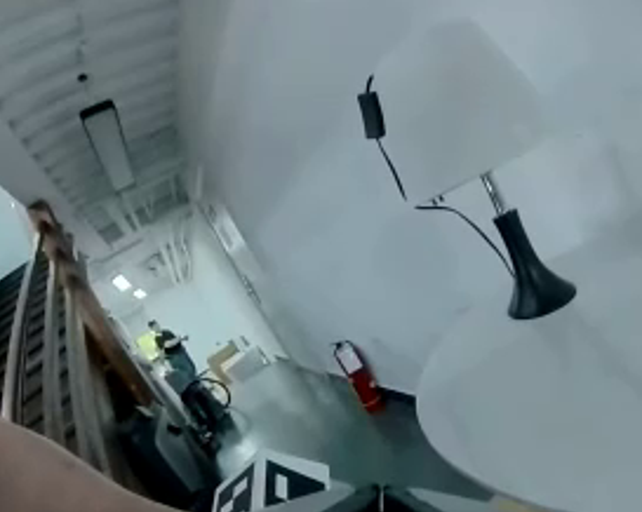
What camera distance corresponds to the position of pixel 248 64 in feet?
5.141

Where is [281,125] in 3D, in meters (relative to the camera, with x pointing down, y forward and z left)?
(-0.572, 1.567, 0.181)

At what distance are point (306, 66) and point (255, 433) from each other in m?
2.475

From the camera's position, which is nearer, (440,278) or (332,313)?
(440,278)

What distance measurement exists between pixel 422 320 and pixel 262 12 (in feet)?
4.415

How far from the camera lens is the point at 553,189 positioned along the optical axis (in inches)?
25.77

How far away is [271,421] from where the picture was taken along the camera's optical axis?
2.625 metres

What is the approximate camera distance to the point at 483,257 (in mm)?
917

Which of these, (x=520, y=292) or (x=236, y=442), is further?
(x=236, y=442)

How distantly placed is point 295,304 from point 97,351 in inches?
59.52

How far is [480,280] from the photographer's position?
961mm

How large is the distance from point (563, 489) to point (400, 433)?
162.3cm

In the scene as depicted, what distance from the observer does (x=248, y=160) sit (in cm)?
208.0

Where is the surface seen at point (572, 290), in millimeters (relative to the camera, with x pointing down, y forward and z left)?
(36, 388, -324)

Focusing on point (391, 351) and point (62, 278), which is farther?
point (62, 278)

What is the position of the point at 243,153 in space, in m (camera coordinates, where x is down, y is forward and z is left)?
(-0.594, 2.090, 0.453)

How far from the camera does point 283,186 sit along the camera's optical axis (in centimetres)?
184.1

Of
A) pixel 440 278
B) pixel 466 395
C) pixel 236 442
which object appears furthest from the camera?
pixel 236 442

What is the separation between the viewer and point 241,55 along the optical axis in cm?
158.3

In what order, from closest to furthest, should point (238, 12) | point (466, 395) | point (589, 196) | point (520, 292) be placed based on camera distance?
1. point (466, 395)
2. point (520, 292)
3. point (589, 196)
4. point (238, 12)

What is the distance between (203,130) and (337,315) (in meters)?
1.634

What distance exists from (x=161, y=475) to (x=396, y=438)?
1286mm

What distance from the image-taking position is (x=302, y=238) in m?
1.939
